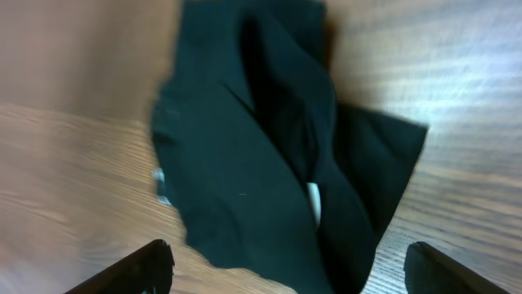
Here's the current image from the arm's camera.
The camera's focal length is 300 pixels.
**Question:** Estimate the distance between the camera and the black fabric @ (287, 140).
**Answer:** 209 millimetres, roughly.

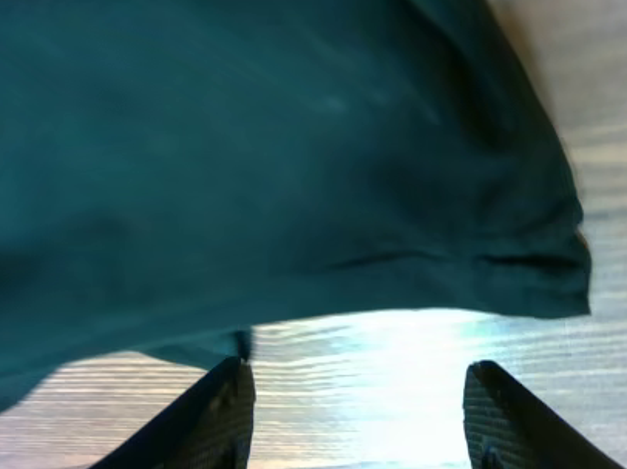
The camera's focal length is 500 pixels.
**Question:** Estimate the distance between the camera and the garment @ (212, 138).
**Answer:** 186 millimetres, roughly.

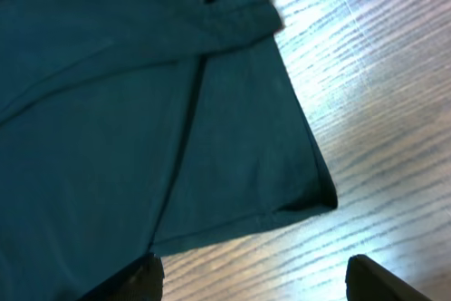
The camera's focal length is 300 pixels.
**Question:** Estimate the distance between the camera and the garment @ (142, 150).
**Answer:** 246 millimetres, roughly.

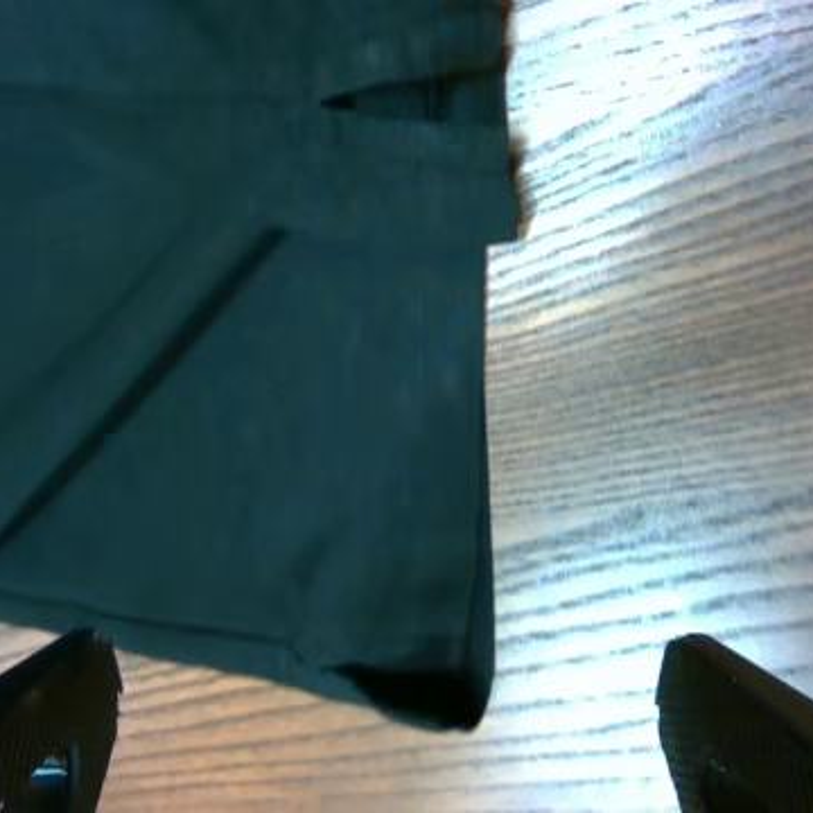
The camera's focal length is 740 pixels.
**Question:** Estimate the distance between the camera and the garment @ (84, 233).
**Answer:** 208 millimetres, roughly.

